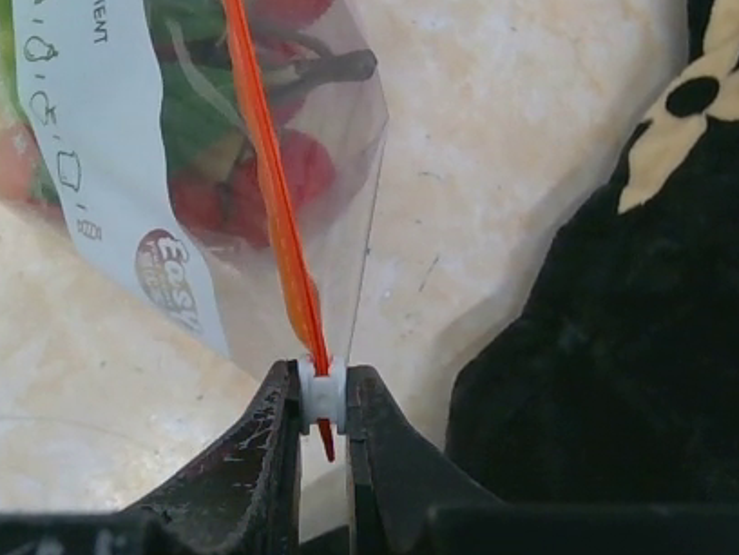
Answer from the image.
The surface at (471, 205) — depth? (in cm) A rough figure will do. Around 42 centimeters
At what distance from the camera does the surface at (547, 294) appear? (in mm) Around 388 millimeters
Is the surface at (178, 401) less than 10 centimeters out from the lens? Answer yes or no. No
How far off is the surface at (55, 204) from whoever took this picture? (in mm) Around 191 millimeters
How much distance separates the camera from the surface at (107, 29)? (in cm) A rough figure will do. Around 17 centimeters
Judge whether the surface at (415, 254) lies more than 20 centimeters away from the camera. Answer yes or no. Yes
